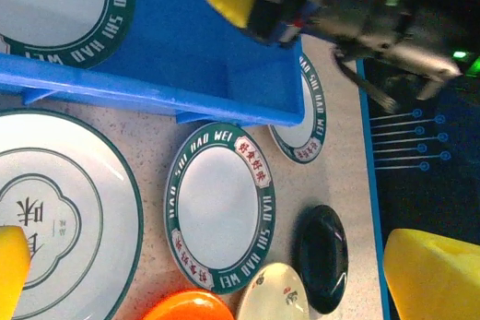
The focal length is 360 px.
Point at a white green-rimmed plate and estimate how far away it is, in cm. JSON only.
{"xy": [219, 206], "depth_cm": 40.0}
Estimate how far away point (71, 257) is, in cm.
27.4
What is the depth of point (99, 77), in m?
0.208
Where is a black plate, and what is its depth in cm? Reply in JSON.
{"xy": [320, 254], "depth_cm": 52.5}
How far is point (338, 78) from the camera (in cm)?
70.0
